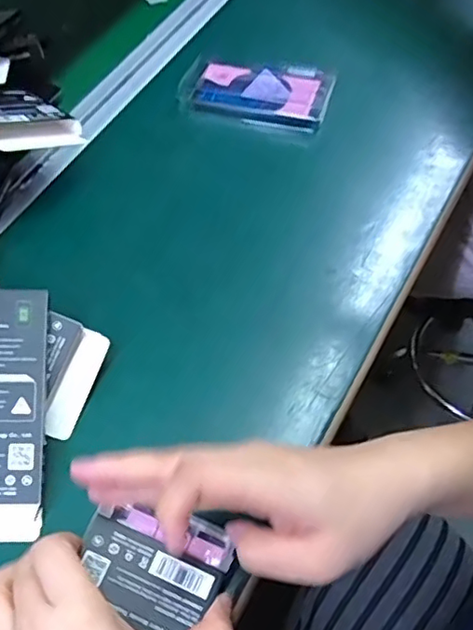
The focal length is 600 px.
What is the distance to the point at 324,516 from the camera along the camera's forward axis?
10.59 inches

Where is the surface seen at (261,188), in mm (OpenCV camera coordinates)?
(16, -98, 515)

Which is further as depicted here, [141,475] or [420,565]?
[420,565]

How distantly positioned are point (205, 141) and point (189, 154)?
0.024 m

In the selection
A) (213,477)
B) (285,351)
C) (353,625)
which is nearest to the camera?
(213,477)

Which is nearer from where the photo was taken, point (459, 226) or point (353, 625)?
point (353, 625)

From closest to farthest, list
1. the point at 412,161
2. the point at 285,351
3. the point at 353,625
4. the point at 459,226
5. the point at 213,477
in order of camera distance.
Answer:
the point at 213,477 → the point at 285,351 → the point at 353,625 → the point at 412,161 → the point at 459,226

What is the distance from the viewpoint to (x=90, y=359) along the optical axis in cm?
38.8

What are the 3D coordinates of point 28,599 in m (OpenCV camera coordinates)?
(-0.096, 0.131, 0.249)

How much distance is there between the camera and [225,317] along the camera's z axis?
1.417 feet

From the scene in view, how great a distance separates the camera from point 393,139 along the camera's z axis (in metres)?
0.563

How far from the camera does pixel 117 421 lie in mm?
378

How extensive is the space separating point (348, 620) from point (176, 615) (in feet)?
0.798

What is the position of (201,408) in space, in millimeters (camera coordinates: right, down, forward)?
(-24, 62, 387)

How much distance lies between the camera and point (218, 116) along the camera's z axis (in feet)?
1.874

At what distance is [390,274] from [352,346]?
0.073 metres

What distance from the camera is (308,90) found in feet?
1.904

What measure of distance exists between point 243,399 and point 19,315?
154 millimetres

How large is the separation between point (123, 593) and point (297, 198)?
0.339 metres

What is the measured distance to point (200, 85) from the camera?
592mm

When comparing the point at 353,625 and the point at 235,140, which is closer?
the point at 353,625

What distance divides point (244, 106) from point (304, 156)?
75 mm

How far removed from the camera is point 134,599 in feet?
0.939
